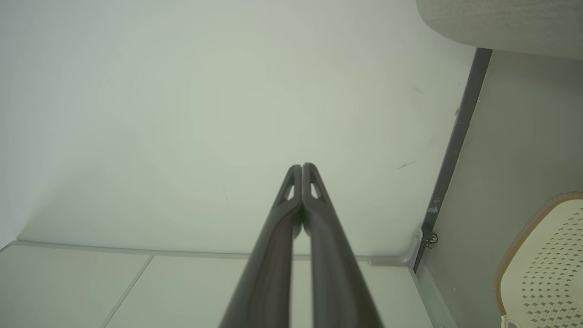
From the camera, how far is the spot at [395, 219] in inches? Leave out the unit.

37.0

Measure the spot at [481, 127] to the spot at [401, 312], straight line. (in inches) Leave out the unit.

28.0

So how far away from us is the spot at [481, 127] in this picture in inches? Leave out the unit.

26.1

